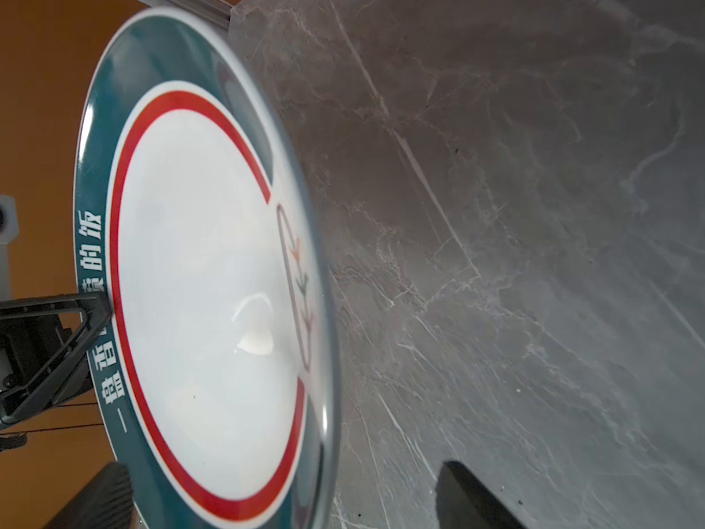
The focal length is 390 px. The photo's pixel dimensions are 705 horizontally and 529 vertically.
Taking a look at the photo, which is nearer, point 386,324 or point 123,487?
point 123,487

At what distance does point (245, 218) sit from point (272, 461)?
78mm

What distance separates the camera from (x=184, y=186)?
14.6 centimetres

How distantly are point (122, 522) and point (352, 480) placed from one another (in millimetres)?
265

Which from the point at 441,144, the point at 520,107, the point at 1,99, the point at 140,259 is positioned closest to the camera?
the point at 140,259

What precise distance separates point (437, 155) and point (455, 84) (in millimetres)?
46

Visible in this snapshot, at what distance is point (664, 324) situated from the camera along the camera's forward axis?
202 mm

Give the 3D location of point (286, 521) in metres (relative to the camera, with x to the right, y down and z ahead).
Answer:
(-0.021, 0.073, 0.116)

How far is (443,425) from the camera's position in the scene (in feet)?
0.886

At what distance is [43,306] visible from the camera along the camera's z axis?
194 mm

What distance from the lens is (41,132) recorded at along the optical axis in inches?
19.49

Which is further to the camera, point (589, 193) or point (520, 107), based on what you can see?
point (520, 107)

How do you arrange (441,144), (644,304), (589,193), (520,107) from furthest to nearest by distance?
(441,144) → (520,107) → (589,193) → (644,304)

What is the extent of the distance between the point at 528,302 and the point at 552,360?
31mm

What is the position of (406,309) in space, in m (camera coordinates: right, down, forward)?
(0.036, 0.031, 0.300)

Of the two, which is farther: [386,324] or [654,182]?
[386,324]

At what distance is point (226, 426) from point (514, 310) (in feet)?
0.575

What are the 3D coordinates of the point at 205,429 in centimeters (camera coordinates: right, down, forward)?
(-6.4, 6.7, 15.9)

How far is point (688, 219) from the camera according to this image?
20.0cm

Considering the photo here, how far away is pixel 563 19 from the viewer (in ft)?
0.801

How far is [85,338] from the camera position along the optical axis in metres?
0.195

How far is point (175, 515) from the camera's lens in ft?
0.537

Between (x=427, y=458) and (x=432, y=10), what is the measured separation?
0.307 metres
